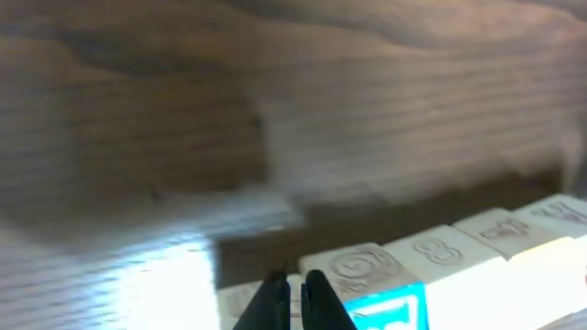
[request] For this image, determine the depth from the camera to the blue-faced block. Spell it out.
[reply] four inches
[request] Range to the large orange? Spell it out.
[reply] not in frame
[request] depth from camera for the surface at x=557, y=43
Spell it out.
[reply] six inches
